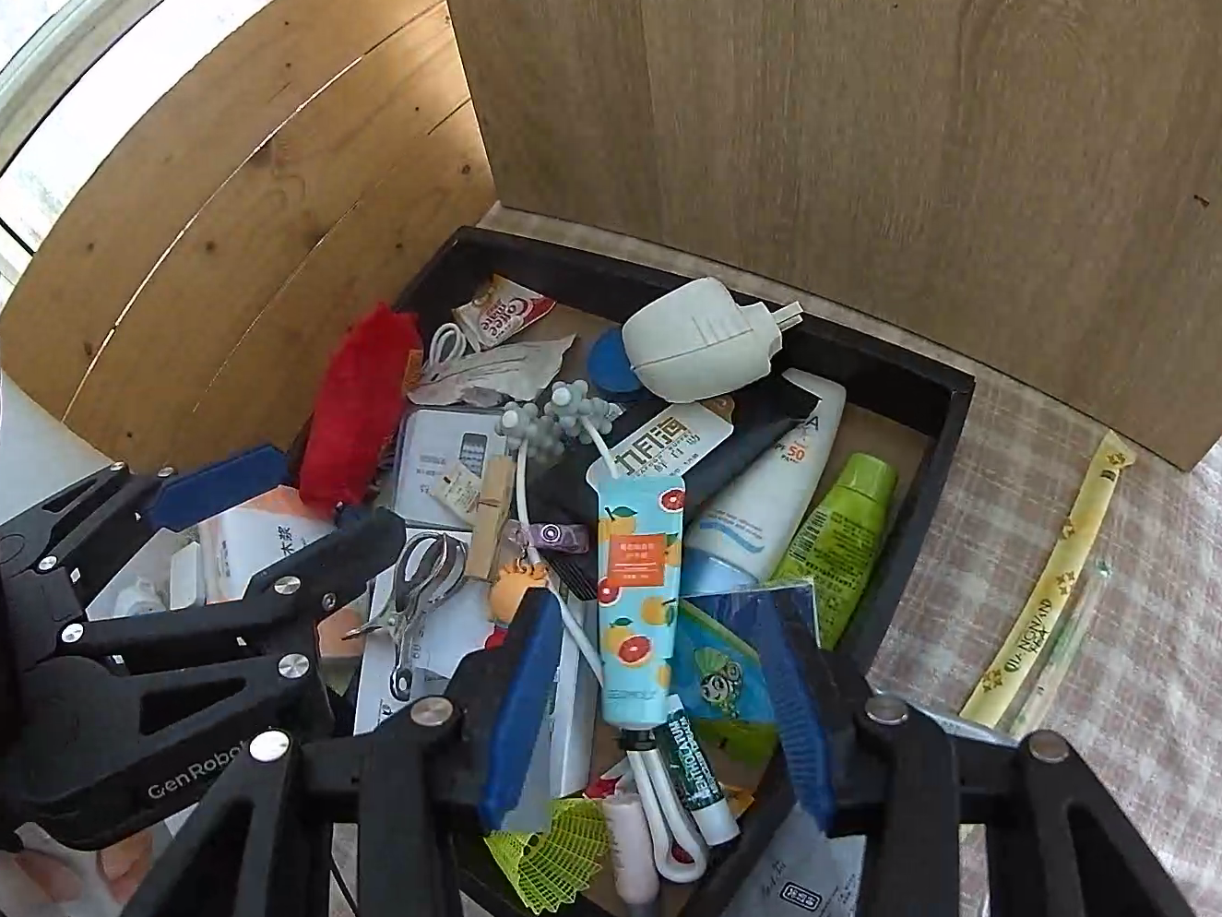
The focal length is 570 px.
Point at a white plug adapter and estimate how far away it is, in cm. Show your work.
Position in the image: (698, 343)
Opposite edges: (635, 374), (767, 308)
Span in pixels = √((767 - 635)² + (374 - 308)²) = 148 px
Physical span ≈ 6.8 cm
Distance = focal length · physical span / span in pixels = 570 · 6.8 / 148 = 26.2 cm
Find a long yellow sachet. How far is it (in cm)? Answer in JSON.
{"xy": [1051, 589], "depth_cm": 22.4}
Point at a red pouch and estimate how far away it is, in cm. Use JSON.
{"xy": [349, 404], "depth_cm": 26.1}
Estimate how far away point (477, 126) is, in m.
0.40
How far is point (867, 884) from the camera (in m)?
0.05
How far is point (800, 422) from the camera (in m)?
0.26
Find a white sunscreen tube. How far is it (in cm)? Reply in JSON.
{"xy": [771, 477], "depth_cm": 26.0}
